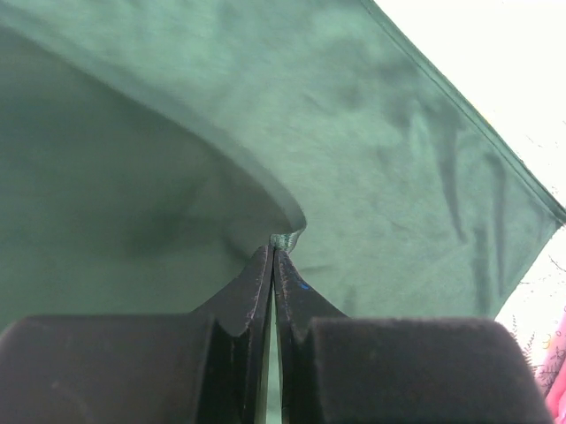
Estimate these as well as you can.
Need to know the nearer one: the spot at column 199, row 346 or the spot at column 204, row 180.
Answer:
the spot at column 199, row 346
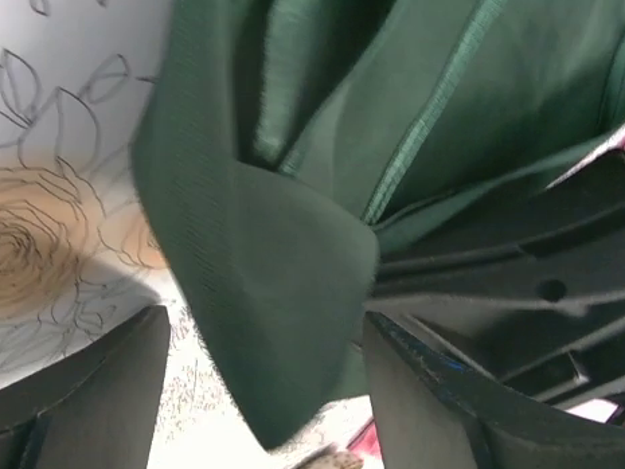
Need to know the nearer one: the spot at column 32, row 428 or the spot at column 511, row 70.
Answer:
the spot at column 32, row 428
